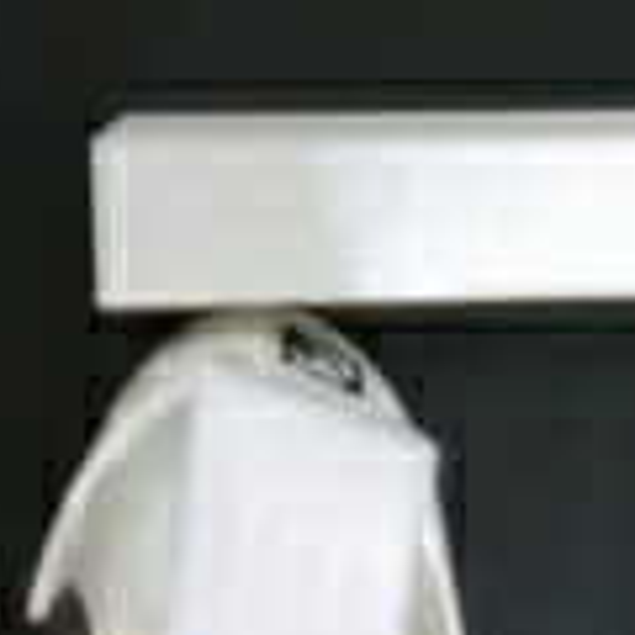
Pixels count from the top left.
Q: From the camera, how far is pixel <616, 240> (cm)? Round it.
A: Maybe 18cm.
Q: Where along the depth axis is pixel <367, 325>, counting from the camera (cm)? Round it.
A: It's 21cm away.
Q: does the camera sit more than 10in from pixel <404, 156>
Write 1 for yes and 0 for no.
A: 0
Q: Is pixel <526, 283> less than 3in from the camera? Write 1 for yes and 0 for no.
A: 0
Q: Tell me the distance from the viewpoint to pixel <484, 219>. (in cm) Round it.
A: Its depth is about 18cm.
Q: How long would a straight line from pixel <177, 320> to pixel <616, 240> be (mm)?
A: Straight line: 106mm.
